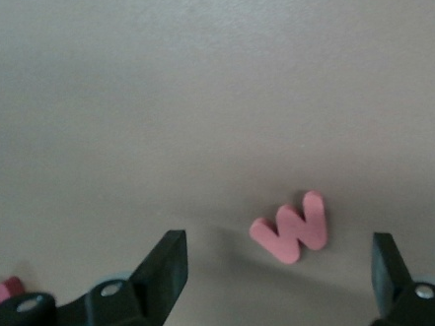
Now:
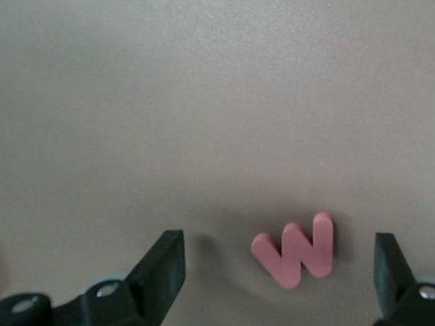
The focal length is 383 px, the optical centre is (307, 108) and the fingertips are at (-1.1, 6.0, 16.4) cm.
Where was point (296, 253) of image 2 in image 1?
[291, 231]
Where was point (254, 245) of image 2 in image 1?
[253, 230]
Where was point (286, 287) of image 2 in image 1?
[287, 262]
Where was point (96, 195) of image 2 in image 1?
[102, 207]
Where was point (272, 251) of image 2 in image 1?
[270, 233]
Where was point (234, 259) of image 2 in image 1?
[235, 243]
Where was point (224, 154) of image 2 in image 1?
[212, 151]
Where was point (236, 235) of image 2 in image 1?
[235, 222]
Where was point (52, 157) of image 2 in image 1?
[56, 179]
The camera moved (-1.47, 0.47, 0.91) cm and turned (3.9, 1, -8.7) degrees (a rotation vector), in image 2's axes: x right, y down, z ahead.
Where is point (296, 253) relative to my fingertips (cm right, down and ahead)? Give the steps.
Match in image 1: (291, 231)
Lens distortion: small
Corrected for the turn = (291, 231) rotated by (-3.9, -1, 8.7) degrees = (263, 256)
Shift in x = 263 - 296 = -33 px
Pixels from centre = 263 - 307 = -44 px
Depth = (focal length * move right - pixels from centre * move ahead) / shift = (383 * (-1.47) - (-44) * 0.91) / (-33) = (-563.01 - (-40.04)) / (-33) = -522.97 / (-33) = 15.8 cm
Right of the camera = (x - centre x) * depth / focal length = (296 - 307) * 15.8 / 383 = -0.5 cm
Down from the camera = (y - centre y) * depth / focal length = (253 - 108) * 15.8 / 383 = 6.0 cm
Offset = (right, down, depth) - fingertips = (-0.5, 6.0, 15.8) - (-1.1, 6.0, 16.4) = (0.6, 0.0, -0.6) cm
Would closing now pinch that exact spot? yes
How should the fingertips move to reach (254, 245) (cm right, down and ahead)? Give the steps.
Match in image 1: (253, 230)
Lens distortion: small
Corrected for the turn = (253, 230) rotated by (-3.9, -1, 8.7) degrees = (224, 249)
Shift in x = 224 - 254 = -30 px
Pixels from centre = 224 - 307 = -83 px
Depth = (focal length * move right - pixels from centre * move ahead) / shift = (383 * (-1.47) - (-83) * 0.91) / (-30) = (-563.01 - (-75.53)) / (-30) = -487.48 / (-30) = 16.2 cm
Right of the camera = (x - centre x) * depth / focal length = (254 - 307) * 16.2 / 383 = -2.2 cm
Down from the camera = (y - centre y) * depth / focal length = (245 - 108) * 16.2 / 383 = 5.8 cm
Offset = (right, down, depth) - fingertips = (-2.2, 5.8, 16.2) - (-1.1, 6.0, 16.4) = (-1.1, -0.2, -0.2) cm
Would closing now pinch that exact spot? yes
